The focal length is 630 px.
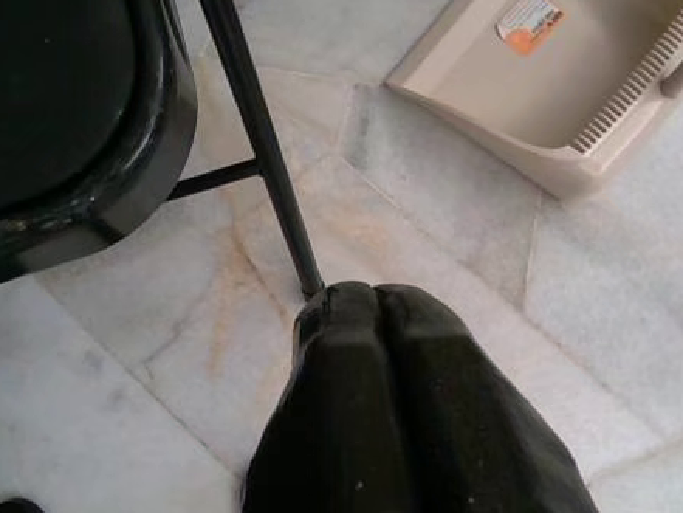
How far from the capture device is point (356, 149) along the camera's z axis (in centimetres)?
66.0

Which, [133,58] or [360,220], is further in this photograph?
[360,220]

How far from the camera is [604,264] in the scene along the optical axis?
63.2 cm

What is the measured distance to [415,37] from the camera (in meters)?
0.678

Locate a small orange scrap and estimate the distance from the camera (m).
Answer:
(530,20), 0.666 m

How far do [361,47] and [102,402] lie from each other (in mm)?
458

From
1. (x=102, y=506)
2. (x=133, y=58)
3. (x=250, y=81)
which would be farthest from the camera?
(x=102, y=506)

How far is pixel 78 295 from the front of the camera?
636 mm

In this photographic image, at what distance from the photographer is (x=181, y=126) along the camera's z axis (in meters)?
0.247

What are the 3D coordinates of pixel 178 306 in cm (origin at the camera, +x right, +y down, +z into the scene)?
(-16.6, 5.1, 63.3)

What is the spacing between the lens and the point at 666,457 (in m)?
0.598

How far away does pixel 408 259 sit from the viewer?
2.095ft

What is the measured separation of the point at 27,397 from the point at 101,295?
0.129 metres

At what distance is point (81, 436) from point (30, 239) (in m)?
0.456

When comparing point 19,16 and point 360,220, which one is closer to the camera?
point 19,16

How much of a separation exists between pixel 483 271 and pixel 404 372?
1.908 feet

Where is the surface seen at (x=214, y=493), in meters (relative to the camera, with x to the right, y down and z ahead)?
(-0.124, 0.232, 0.596)

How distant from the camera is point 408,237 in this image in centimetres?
64.2
